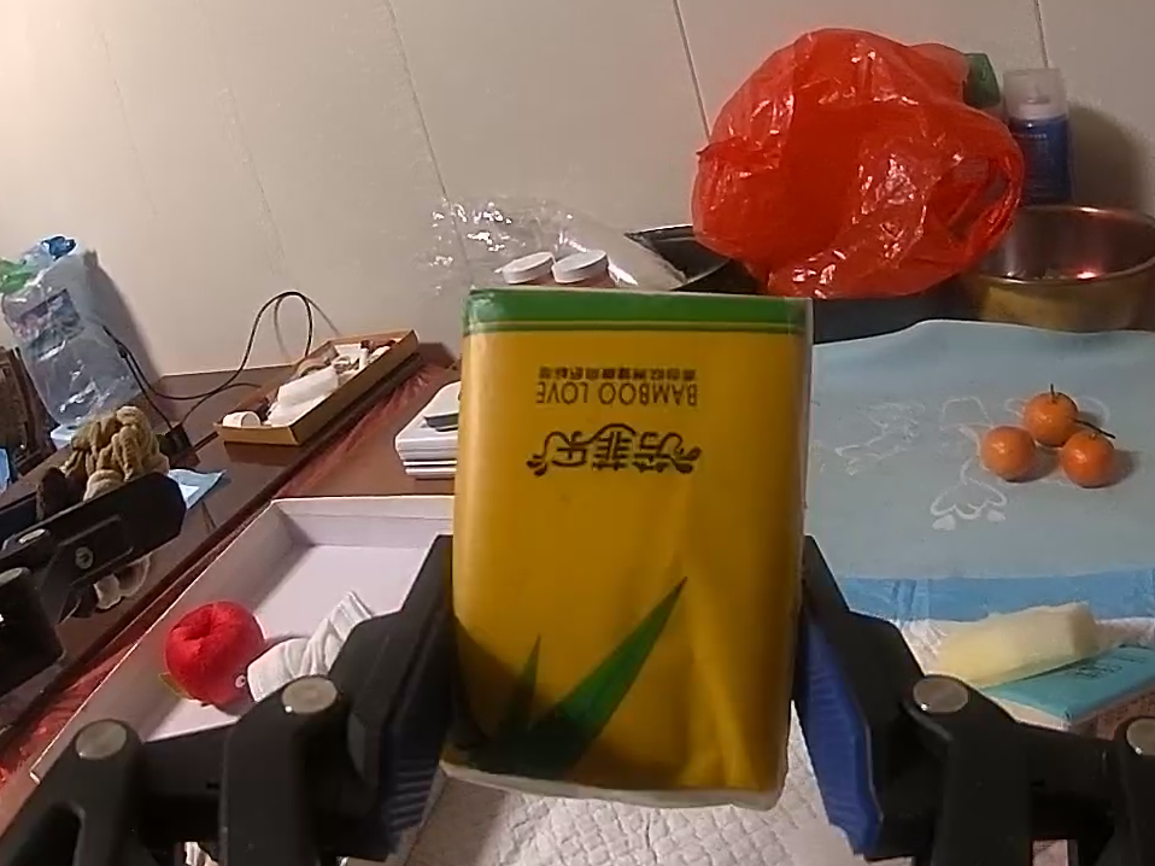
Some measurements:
The real-world width of the yellow tissue pack at (628,515) is close to 0.05 meters.
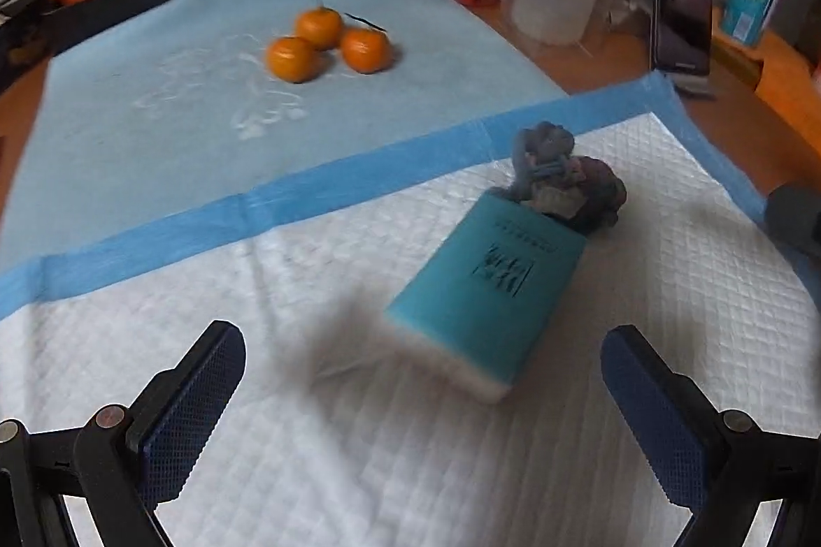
The real-world width of the teal tissue pack at (480,302) is close to 0.05 meters.
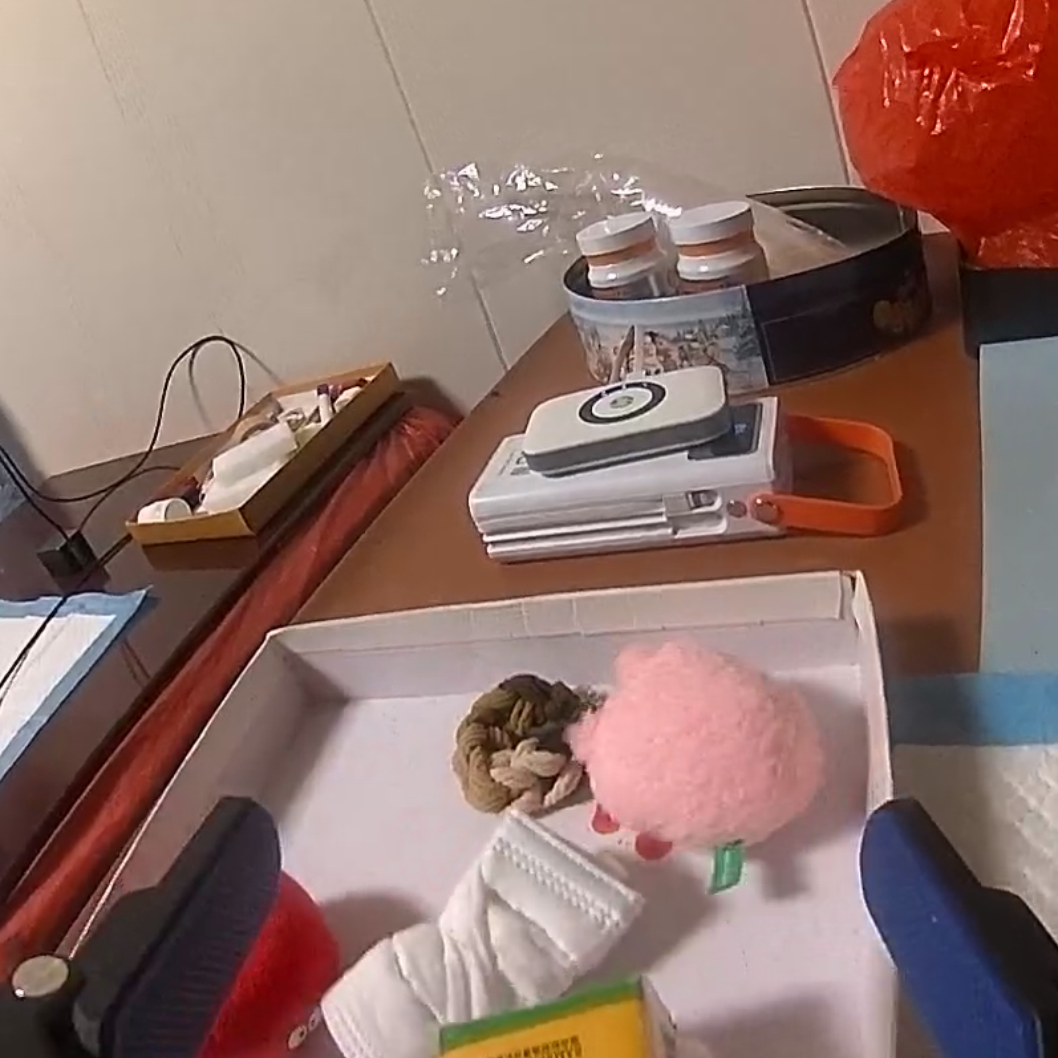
The real-world width of the pink plush toy is close to 0.07 meters.
